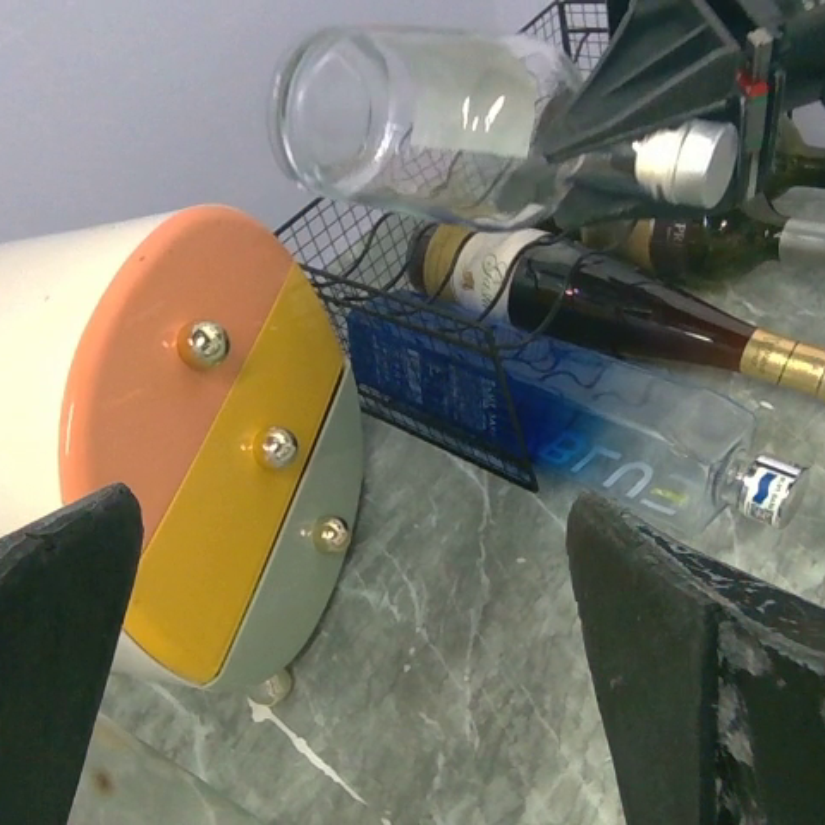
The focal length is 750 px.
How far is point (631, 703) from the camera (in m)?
0.111
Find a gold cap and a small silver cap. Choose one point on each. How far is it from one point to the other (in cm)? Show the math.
Gold cap: at (781, 360), depth ~ 43.7 cm
Small silver cap: at (770, 482), depth ~ 36.1 cm
Gap in the image plane ~ 8.0 cm
Depth gap = 43.7 - 36.1 = 7.6 cm
Total distance = sqrt(gap in the image plane**2 + depth gap**2) = sqrt(8.0**2 + 7.6**2) = 11.0 cm
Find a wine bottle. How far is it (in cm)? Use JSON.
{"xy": [526, 279], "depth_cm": 52.0}
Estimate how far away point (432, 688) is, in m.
0.413
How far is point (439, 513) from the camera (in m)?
0.492
